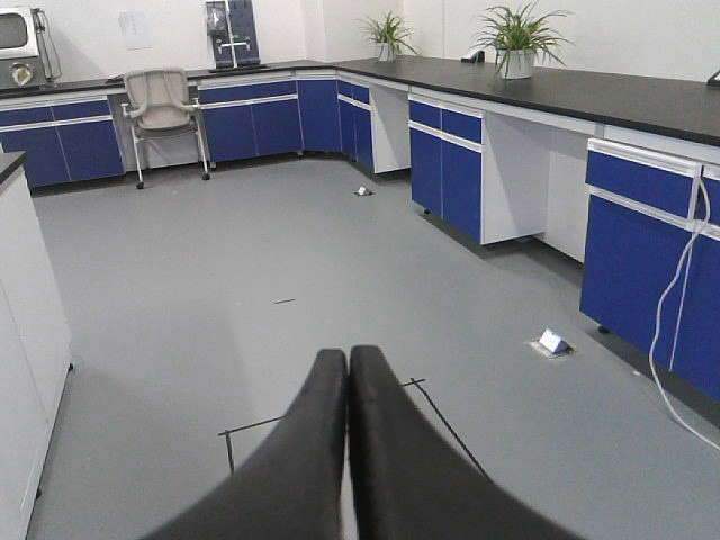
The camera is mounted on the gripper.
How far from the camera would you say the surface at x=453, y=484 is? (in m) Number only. 0.07
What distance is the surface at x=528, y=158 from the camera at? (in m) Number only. 2.47
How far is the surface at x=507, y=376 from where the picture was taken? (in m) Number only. 1.73
